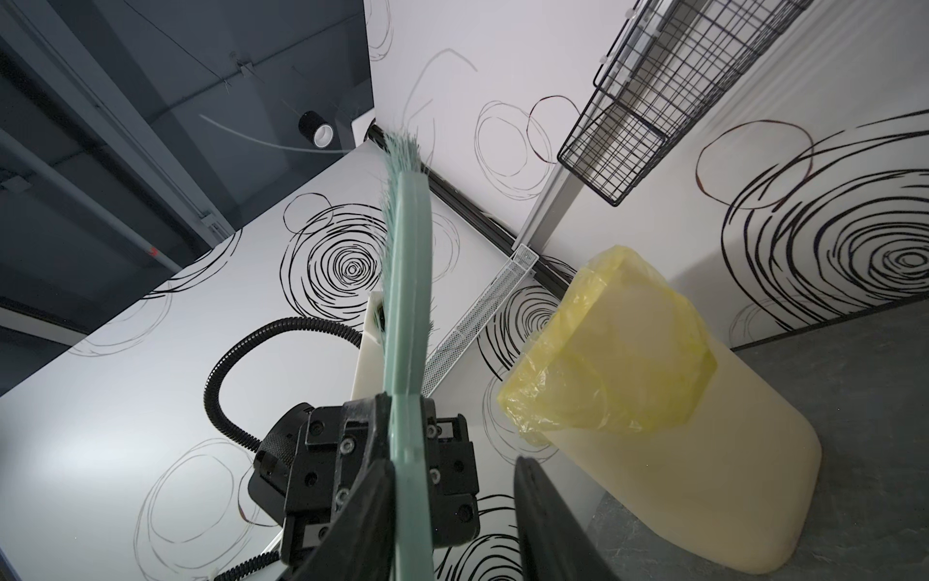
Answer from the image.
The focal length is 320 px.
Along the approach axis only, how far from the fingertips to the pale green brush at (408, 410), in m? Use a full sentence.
Projected onto the approach axis, the distance from the fingertips to the pale green brush at (408, 410) comes to 0.011 m.
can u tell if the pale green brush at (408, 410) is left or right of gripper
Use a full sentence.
Compared with the jaws, the pale green brush at (408, 410) is off to the left.
